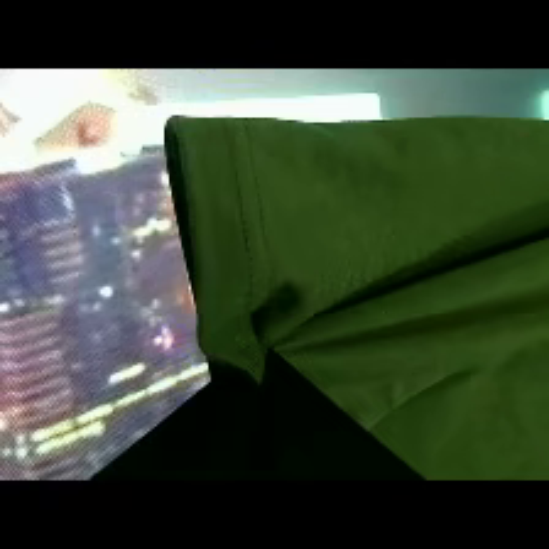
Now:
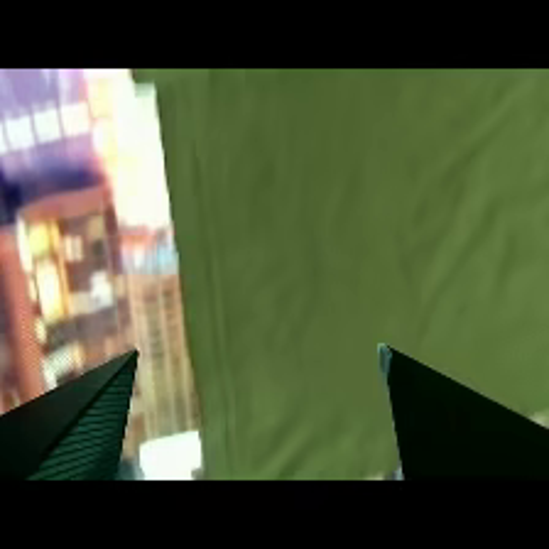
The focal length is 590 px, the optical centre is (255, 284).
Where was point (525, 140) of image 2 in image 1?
out of view
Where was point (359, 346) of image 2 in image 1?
out of view
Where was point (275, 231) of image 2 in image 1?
out of view
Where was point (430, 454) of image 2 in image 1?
on the gripper
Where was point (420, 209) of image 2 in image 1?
out of view
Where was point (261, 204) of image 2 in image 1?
out of view
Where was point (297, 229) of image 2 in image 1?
out of view
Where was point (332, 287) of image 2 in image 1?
out of view
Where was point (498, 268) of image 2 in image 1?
out of view
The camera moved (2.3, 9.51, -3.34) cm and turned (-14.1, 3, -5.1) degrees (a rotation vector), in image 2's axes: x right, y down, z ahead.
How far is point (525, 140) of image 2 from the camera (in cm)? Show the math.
In image 1: out of view, so can't triangulate
Depth by eye: about 31.1 cm
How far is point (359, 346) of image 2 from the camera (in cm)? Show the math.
In image 1: out of view, so can't triangulate
Depth by eye: about 32.2 cm
